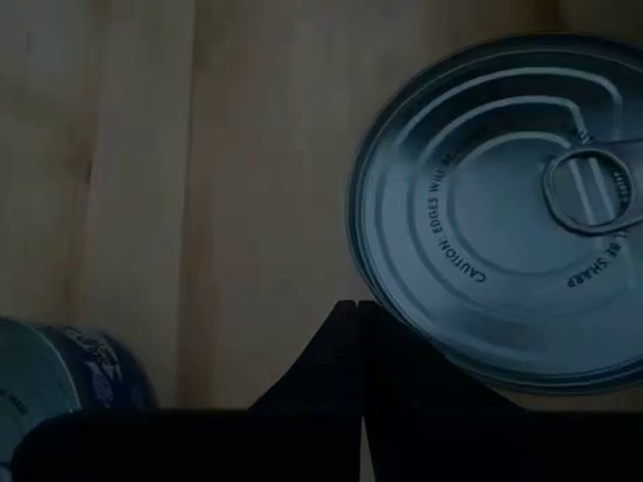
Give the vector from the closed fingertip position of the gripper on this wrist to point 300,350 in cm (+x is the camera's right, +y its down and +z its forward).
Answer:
(-1.5, 1.5, 2.7)

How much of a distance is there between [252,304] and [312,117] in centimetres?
7.1

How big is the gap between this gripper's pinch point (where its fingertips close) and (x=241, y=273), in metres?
0.054

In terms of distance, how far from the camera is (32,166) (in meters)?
0.191

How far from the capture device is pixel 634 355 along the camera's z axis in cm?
9.2

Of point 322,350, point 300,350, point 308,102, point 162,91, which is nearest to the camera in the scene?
point 322,350

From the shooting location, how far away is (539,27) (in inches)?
5.64

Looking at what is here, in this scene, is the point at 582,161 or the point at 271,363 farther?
the point at 271,363

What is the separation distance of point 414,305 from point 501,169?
0.131 ft

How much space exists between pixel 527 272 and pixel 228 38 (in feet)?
0.488

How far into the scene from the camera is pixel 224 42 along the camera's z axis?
0.589 feet

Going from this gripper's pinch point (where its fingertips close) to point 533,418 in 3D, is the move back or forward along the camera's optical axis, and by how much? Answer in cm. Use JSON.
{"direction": "back", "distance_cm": 7.5}

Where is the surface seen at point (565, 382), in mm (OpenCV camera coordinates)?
(53, 31, 94)

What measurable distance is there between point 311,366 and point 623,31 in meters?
0.144

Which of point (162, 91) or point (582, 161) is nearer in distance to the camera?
point (582, 161)

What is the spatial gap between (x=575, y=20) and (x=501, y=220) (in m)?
0.085

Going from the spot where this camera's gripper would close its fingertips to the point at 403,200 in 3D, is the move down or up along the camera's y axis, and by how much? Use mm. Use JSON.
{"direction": "up", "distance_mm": 30}

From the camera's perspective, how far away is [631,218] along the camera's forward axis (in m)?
0.096

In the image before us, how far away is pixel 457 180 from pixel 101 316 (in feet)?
0.441

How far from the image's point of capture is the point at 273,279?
0.477ft

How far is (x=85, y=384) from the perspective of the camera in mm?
119

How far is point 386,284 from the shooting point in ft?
0.351

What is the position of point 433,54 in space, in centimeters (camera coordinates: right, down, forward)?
(3.9, -6.5, 15.2)

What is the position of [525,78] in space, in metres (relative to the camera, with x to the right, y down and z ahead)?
(0.051, -0.040, 0.108)

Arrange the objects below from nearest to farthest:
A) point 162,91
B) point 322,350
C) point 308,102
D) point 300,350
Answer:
1. point 322,350
2. point 300,350
3. point 308,102
4. point 162,91

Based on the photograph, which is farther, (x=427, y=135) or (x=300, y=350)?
(x=300, y=350)

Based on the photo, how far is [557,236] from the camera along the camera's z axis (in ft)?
0.330
